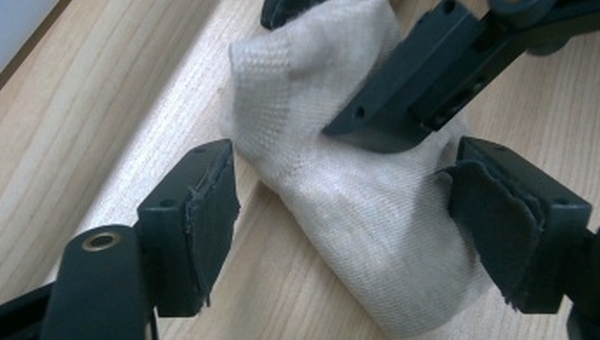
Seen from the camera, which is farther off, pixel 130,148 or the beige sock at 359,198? That's pixel 130,148.
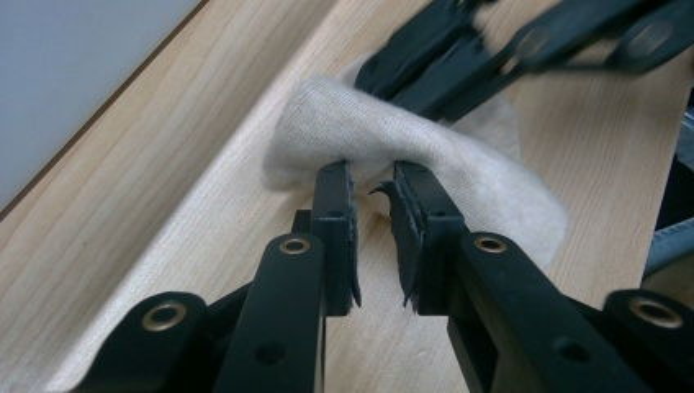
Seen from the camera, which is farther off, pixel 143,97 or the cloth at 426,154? That's pixel 143,97.
